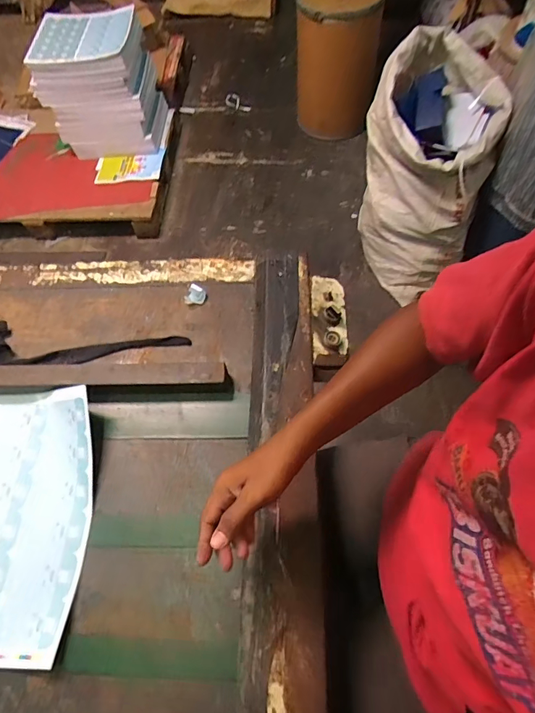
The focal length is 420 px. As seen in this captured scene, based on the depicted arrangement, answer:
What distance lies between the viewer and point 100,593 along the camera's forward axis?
555 millimetres

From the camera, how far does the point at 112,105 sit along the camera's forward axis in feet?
5.87

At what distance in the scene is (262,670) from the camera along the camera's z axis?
486 mm

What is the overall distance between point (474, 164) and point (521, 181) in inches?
5.81

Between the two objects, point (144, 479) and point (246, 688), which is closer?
point (246, 688)

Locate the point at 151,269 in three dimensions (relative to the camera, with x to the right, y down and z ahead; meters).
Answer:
(-0.223, -0.167, 0.803)

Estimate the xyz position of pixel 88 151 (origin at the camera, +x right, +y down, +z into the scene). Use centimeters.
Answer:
(-87.5, -99.8, 203.7)

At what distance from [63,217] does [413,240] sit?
1459 mm

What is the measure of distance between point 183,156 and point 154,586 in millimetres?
2144

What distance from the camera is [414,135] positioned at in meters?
1.32

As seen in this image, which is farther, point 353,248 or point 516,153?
point 353,248

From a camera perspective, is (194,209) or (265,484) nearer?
(265,484)

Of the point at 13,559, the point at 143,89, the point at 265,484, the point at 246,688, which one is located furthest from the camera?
the point at 143,89

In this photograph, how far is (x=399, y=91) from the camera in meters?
1.36

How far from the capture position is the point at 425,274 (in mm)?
1594

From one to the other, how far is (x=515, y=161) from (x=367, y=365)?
1.18 metres

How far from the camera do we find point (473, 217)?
1.43 metres

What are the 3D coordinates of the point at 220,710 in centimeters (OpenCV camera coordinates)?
(-5.4, 41.1, 48.5)

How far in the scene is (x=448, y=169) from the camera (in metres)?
1.29

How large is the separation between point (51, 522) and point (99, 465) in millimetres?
96

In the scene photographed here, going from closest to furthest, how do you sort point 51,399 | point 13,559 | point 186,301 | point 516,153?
point 13,559, point 51,399, point 186,301, point 516,153

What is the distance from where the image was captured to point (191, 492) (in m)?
0.60

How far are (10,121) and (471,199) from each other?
232.6 centimetres
